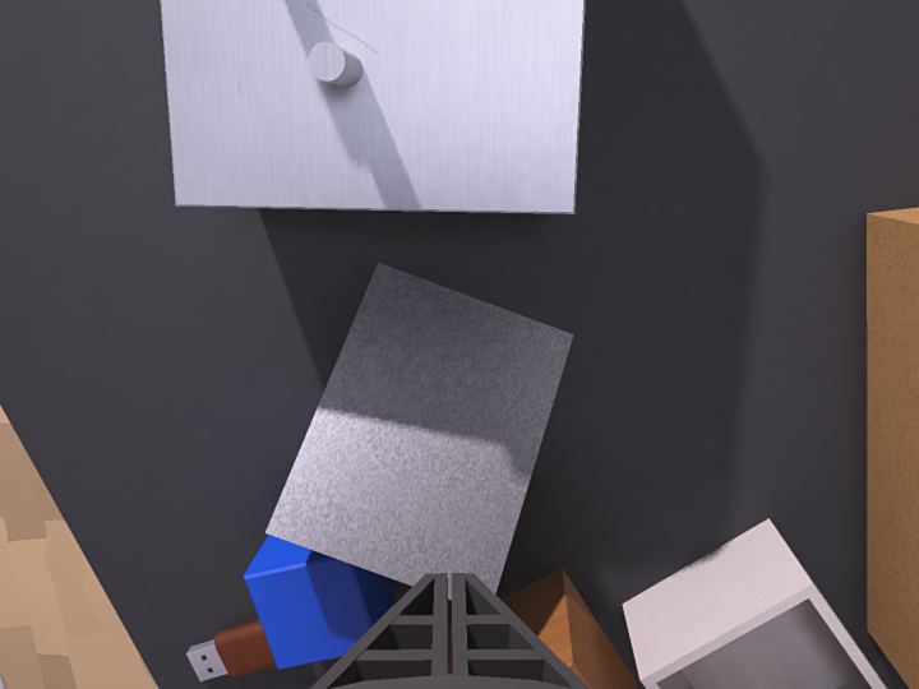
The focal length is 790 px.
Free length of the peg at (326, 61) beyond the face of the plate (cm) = 2.0 centimetres
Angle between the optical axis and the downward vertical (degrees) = 15 deg
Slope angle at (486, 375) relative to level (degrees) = 36 deg
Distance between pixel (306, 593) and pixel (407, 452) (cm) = 5.5 centimetres
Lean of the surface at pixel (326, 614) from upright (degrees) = 90 deg
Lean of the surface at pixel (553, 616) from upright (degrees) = 0 deg
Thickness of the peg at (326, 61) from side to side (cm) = 0.7 centimetres
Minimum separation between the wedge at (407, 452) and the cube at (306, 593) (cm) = 0.8 centimetres
